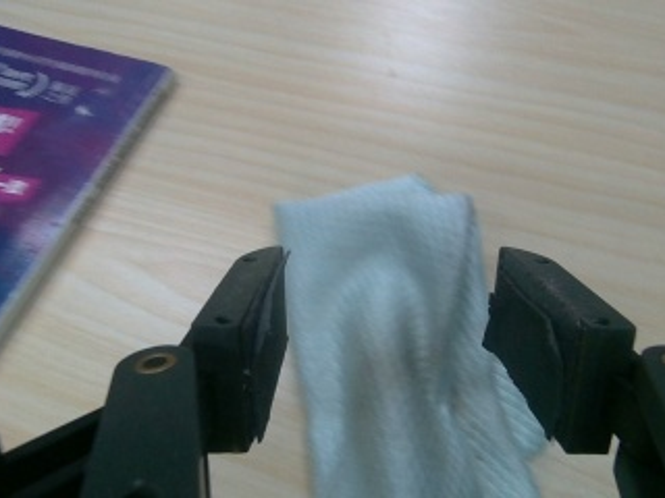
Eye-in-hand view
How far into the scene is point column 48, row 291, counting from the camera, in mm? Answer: 161 mm.
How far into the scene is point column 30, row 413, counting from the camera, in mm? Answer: 143 mm.
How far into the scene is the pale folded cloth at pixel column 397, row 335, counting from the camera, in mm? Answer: 135 mm.
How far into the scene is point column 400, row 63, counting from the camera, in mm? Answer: 202 mm.
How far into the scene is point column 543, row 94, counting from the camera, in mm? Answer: 191 mm.
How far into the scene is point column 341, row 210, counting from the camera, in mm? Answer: 159 mm.
